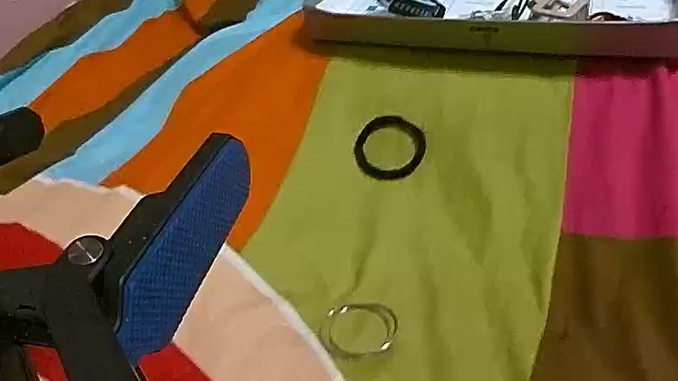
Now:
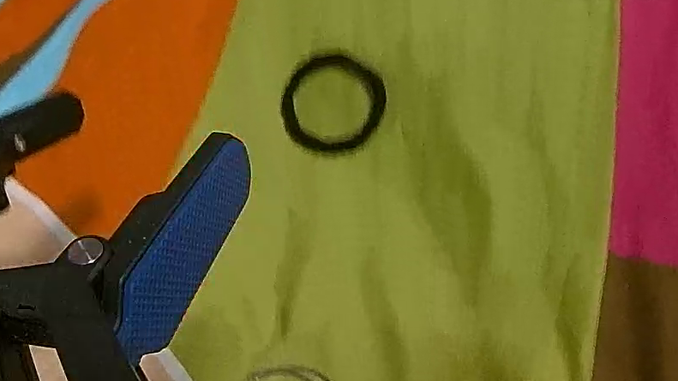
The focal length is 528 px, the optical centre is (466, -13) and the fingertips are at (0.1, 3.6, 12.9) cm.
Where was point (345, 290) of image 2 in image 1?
[398, 259]
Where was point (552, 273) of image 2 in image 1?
[527, 243]
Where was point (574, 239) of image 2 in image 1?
[541, 223]
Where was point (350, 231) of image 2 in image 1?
[402, 224]
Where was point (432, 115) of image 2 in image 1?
[455, 154]
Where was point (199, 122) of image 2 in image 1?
[295, 160]
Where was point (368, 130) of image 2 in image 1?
[414, 164]
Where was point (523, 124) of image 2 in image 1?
[513, 158]
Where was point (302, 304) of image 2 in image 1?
[370, 268]
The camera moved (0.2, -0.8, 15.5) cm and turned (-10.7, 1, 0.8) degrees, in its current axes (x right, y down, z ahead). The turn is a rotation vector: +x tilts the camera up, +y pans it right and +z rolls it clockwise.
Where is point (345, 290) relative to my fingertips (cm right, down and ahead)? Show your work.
Same point in image 1: (398, 259)
Lens distortion: large, but it has little effect on this depth
With the camera's turn undone = (398, 259) rotated by (10.7, -1, -0.8) degrees = (397, 145)
Shift in y = 145 − 290 = -145 px
Pixels from centre = 145 − (-13) = 158 px
Depth = (focal length × move down − pixels from centre × move ahead) / shift = (528 × (-0.8) − 158 × 15.5) / (-145) = (-422.4 − 2449) / (-145) = -2871.4 / (-145) = 19.8 cm
Right of the camera ≈ -5.3 cm
Down from the camera ≈ 13.2 cm
From the fingertips = (right, down, depth) − fingertips = (-5.3, 13.2, 19.8) − (0.1, 3.6, 12.9) = (-5.4, 9.6, 6.9) cm
Would the fingertips close on that exact spot? no
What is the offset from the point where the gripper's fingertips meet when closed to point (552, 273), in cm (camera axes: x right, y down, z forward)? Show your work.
Same point in image 1: (527, 243)
Lens distortion: large, but it has little effect on this depth
With the camera's turn undone = (527, 243) rotated by (10.7, -1, -0.8) degrees = (517, 129)
Shift in y = 129 − 273 = -144 px
Pixels from centre = 129 − (-13) = 142 px
Depth = (focal length × move down − pixels from centre × move ahead) / shift = (528 × (-0.8) − 142 × 15.5) / (-144) = (-422.4 − 2201) / (-144) = -2623.4 / (-144) = 18.2 cm
Right of the camera ≈ 3.3 cm
Down from the camera ≈ 11.2 cm
From the fingertips = (right, down, depth) − fingertips = (3.3, 11.2, 18.2) − (0.1, 3.6, 12.9) = (3.2, 7.6, 5.3) cm
Would the fingertips close on that exact spot? no
